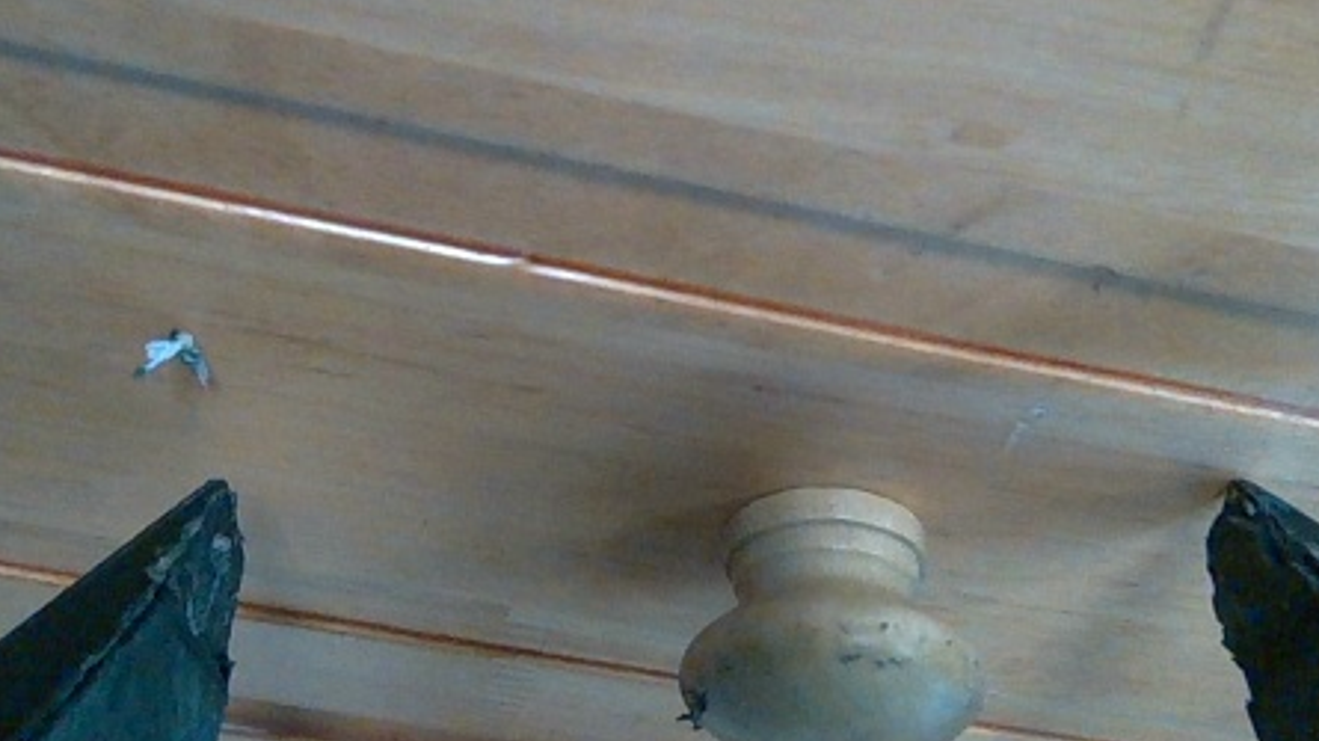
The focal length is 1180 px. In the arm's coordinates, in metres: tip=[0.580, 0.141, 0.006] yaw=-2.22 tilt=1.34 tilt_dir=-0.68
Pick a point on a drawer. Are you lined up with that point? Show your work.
Drawer: at (552, 203)
Going straight down, the gripper lands at: (701, 509)
Error right in the image ≈ -0.017 m
Error up in the image ≈ 0.004 m
Image right, in the arm's axes = (cos(yaw), sin(yaw)) = (cos(-2.22), sin(-2.22)) = (-0.605, -0.797)
Image up, in the arm's axes = (-sin(yaw), cos(yaw)) = (0.797, -0.605)
Move = error right × image right + error up × image up = -0.017 × (-0.605, -0.797) + 0.004 × (0.797, -0.605) = (0.013, 0.011) m
Goal = tip + move = (0.580, 0.141) + (0.013, 0.011) = (0.593, 0.152) m
Distance to move = √(0.013² + 0.011²) = 0.017 m
Lined up (within 0.02 m)? 0.017 < 0.02, so yes
